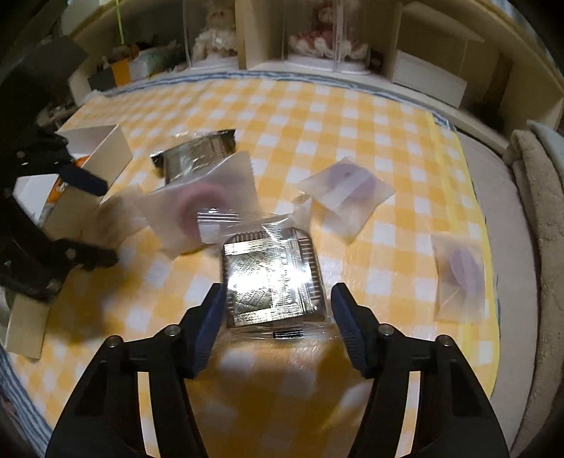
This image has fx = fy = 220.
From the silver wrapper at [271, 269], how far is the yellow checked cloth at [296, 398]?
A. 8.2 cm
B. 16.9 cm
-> A
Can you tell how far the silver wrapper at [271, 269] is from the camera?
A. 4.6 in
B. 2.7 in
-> A
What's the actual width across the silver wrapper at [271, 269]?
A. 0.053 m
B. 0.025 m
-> A
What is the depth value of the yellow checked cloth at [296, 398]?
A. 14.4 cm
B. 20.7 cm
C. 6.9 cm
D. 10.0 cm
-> D
